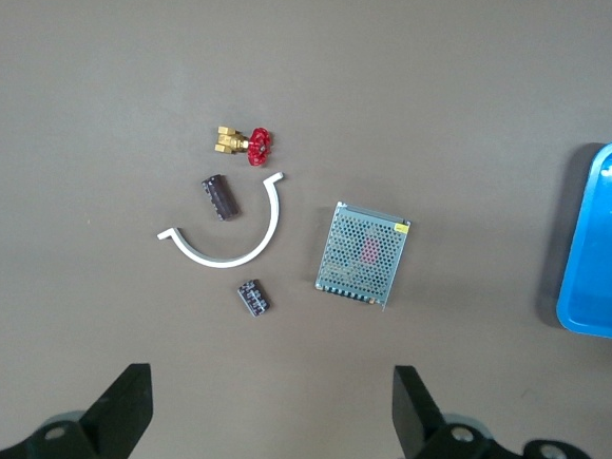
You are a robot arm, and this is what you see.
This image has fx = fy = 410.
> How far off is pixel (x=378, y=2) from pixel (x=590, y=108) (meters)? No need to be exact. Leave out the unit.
0.32
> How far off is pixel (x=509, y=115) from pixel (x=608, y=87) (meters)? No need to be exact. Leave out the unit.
0.13
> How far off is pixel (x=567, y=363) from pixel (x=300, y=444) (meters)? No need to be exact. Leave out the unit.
0.42
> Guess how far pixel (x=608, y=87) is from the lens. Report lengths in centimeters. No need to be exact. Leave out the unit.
55
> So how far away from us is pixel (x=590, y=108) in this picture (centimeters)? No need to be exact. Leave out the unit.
55
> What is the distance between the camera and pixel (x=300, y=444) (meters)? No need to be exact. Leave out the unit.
0.64
